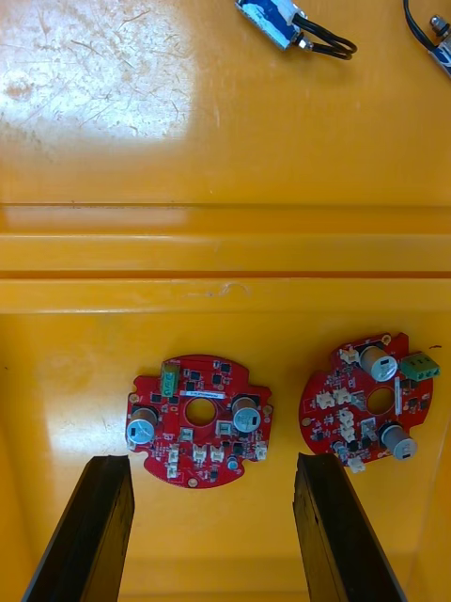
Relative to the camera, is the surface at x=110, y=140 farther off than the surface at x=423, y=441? No.
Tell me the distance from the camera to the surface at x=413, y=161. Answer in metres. 0.195 m.
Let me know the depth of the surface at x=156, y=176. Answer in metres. 0.196 m.
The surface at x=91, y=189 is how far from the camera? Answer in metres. 0.198 m.
